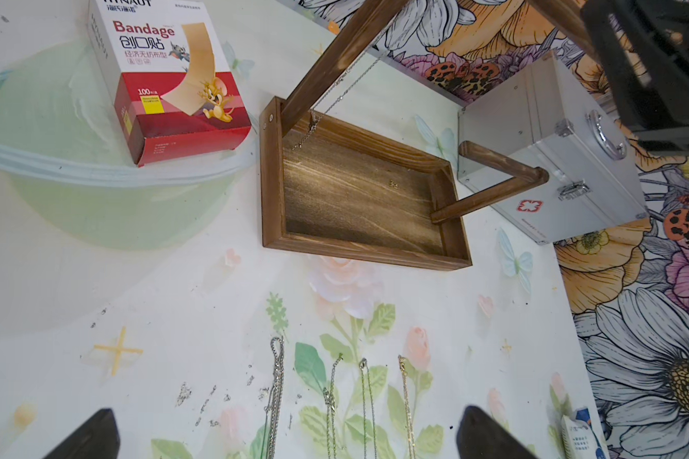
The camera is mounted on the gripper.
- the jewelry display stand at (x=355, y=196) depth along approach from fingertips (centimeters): 35.2
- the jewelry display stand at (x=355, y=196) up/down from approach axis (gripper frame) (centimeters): down: 7.3
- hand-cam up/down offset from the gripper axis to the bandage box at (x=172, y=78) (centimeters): up: 6.4
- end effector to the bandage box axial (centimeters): 26.5
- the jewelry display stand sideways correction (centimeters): right: 8.0
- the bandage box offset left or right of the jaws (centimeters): left: 10.4
